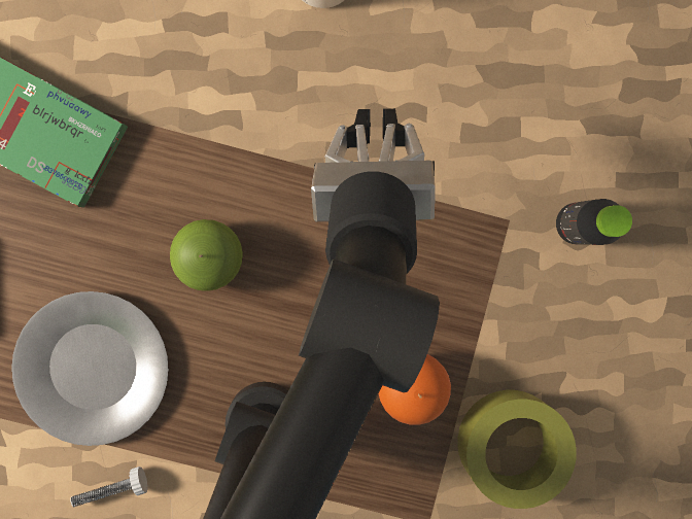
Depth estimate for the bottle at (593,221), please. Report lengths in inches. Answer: 29.0 inches.
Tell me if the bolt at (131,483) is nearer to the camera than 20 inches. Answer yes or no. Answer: no
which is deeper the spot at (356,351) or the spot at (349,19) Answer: Probably the spot at (349,19).
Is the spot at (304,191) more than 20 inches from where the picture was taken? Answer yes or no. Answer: yes
